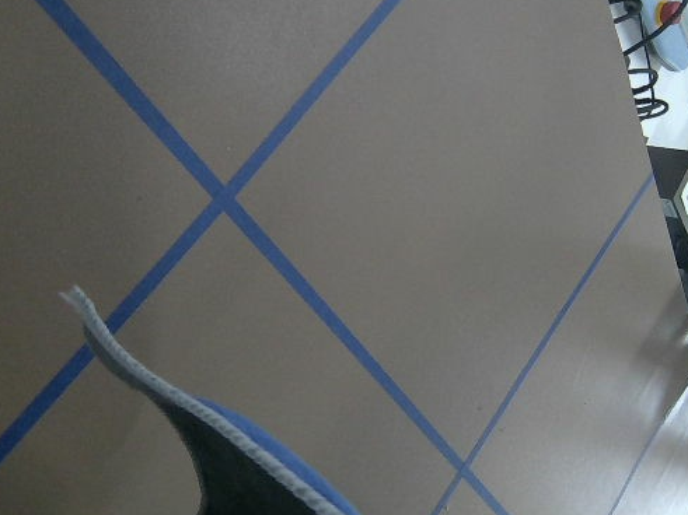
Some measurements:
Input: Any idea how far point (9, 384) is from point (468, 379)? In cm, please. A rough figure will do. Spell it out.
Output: Forty centimetres.
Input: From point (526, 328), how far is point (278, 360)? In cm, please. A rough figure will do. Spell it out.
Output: Thirty centimetres.
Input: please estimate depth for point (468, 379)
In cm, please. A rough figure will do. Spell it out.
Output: Sixty centimetres.
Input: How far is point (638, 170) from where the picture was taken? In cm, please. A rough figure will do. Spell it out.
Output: Seventy-three centimetres.
